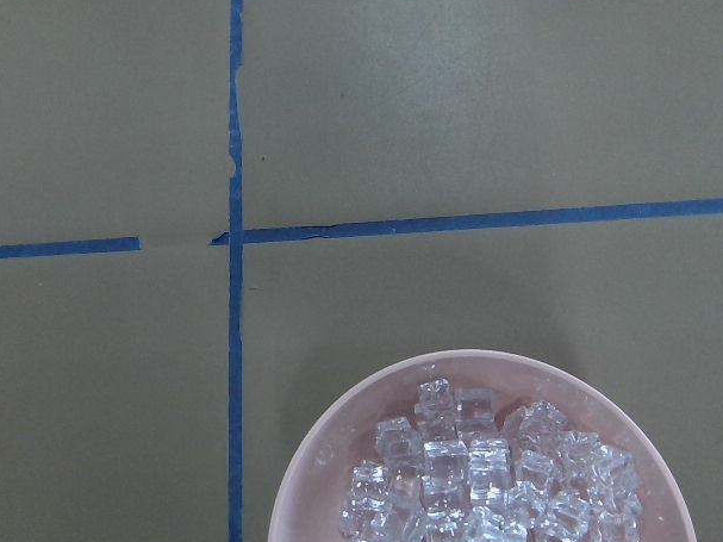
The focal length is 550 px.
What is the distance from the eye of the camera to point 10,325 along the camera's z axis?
405 mm

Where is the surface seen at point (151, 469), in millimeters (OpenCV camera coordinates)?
(-144, 137, 380)

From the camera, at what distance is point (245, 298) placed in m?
0.391

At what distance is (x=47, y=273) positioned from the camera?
40.8 centimetres

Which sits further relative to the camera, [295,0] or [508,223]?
[295,0]

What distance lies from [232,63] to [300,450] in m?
0.295

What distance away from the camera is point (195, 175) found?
1.339ft

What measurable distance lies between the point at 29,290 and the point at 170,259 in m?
0.111

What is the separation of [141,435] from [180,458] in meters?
0.033

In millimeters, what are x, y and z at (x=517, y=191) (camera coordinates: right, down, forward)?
(109, -56, 384)

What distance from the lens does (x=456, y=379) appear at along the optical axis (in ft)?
1.027

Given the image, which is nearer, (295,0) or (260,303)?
(260,303)

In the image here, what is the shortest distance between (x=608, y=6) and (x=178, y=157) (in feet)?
1.097

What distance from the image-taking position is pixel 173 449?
1.248 ft

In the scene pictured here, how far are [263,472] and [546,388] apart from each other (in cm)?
19.6

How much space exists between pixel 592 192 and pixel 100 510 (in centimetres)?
40.3

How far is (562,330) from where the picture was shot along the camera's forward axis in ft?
1.207

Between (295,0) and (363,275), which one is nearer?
(363,275)

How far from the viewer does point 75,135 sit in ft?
1.386

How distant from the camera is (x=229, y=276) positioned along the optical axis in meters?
0.395

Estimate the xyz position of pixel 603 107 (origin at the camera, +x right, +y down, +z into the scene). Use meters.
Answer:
(0.170, -0.115, 0.387)
